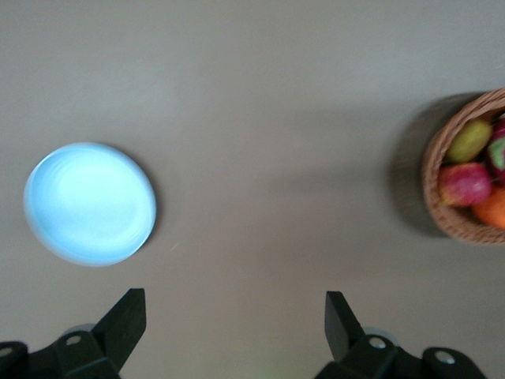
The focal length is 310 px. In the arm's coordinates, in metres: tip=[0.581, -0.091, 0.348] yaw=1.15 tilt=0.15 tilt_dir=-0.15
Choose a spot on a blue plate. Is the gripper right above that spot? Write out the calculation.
Blue plate: pixel (90, 201)
Spot straight below the gripper: (239, 180)
Offset right in the picture ≈ -0.248 m
Offset up in the picture ≈ -0.027 m
Picture right, in the arm's axes = (cos(yaw), sin(yaw)) = (cos(1.15), sin(1.15)) = (0.408, 0.913)
Picture up, in the arm's axes = (-sin(yaw), cos(yaw)) = (-0.913, 0.408)
Move = offset right × picture right + offset up × picture up = -0.248 × (0.408, 0.913) + (-0.027) × (-0.913, 0.408) = (-0.077, -0.237) m
Target = tip + move = (0.581, -0.091) + (-0.077, -0.237) = (0.504, -0.328) m
Length of the move = √((-0.077)² + (-0.237)²) = 0.249 m
Lined up (within 0.02 m)? 0.249 ≥ 0.02, so no
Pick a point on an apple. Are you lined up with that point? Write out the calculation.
Apple: pixel (465, 185)
Spot straight below the gripper: (239, 180)
Offset right in the picture ≈ 0.330 m
Offset up in the picture ≈ -0.001 m
Picture right, in the arm's axes = (cos(yaw), sin(yaw)) = (cos(1.15), sin(1.15)) = (0.408, 0.913)
Picture up, in the arm's axes = (-sin(yaw), cos(yaw)) = (-0.913, 0.408)
Move = offset right × picture right + offset up × picture up = 0.330 × (0.408, 0.913) + (-0.001) × (-0.913, 0.408) = (0.136, 0.301) m
Target = tip + move = (0.581, -0.091) + (0.136, 0.301) = (0.717, 0.210) m
Length of the move = √(0.136² + 0.301²) = 0.330 m
Lined up (within 0.02 m)? 0.330 ≥ 0.02, so no
